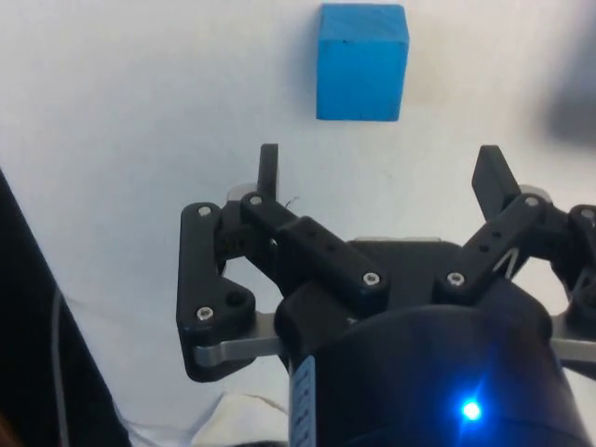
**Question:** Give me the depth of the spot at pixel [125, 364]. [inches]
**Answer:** 24.2

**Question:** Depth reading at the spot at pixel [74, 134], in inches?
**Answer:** 16.4

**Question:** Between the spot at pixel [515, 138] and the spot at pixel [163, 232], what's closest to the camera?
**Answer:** spot at pixel [515, 138]

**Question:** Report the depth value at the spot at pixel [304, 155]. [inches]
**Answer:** 16.3

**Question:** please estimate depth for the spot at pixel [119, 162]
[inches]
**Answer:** 17.0

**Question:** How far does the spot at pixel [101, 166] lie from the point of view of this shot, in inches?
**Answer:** 17.1

